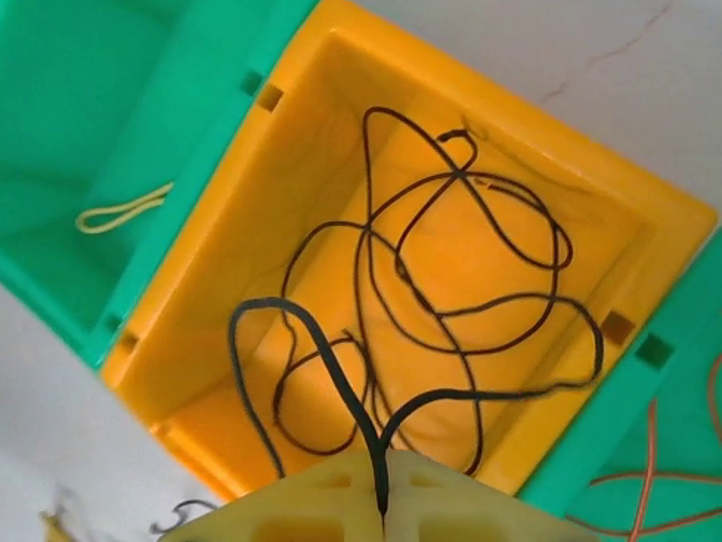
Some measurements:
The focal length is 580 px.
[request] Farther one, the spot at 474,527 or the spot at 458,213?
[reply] The spot at 458,213.
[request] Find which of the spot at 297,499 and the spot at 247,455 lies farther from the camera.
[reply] The spot at 247,455.
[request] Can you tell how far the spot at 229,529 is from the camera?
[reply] 2.6 inches.
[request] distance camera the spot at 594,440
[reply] 5.4 inches.
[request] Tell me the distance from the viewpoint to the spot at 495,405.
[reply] 8.6 inches.
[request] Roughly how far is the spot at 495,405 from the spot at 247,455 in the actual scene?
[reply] 3.8 inches.
